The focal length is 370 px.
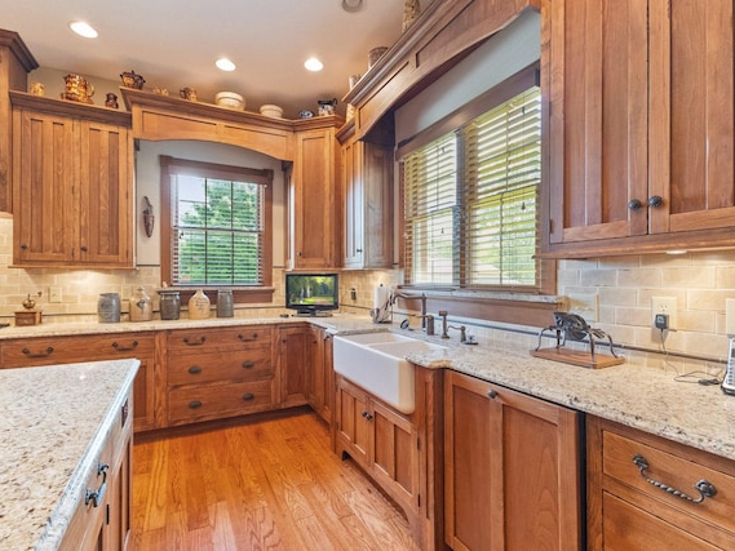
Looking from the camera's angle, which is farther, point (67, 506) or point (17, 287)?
point (17, 287)

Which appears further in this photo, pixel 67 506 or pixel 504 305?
pixel 504 305

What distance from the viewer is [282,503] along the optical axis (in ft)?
6.82

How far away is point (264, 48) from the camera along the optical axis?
284 cm

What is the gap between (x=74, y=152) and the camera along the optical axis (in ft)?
9.41

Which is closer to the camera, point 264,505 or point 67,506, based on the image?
point 67,506

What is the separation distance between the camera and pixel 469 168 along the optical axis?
2348 mm

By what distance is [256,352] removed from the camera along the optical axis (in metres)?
3.21

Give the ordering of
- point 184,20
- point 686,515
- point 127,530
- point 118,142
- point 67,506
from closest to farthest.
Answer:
point 67,506 → point 686,515 → point 127,530 → point 184,20 → point 118,142

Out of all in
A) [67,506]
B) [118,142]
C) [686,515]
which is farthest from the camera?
[118,142]

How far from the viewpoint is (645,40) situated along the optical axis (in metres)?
1.20

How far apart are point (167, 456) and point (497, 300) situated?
250 cm

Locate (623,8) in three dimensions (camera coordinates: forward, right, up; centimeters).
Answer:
(126, 84, 88)

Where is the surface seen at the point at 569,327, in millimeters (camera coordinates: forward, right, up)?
(1591, 840, -216)

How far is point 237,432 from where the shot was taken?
303 centimetres

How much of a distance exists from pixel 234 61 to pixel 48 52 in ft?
4.64

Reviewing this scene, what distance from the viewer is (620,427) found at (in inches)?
41.1

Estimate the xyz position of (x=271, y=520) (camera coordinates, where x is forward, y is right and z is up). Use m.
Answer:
(1.94, -0.50, -1.28)

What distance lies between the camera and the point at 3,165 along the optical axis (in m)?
2.60

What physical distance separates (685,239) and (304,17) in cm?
253

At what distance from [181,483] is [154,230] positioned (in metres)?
2.19

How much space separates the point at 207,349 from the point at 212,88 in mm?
2392

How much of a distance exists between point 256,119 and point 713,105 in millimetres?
3242
